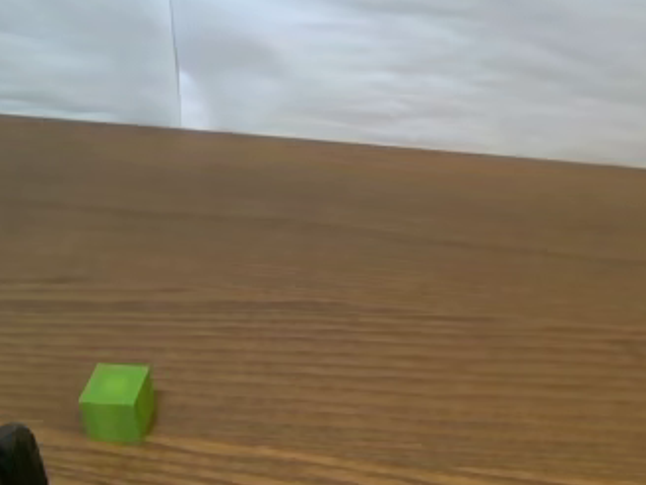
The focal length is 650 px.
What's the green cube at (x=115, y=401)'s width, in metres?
Approximately 0.035 metres.
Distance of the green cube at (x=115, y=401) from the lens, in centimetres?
The depth is 30.5 centimetres.
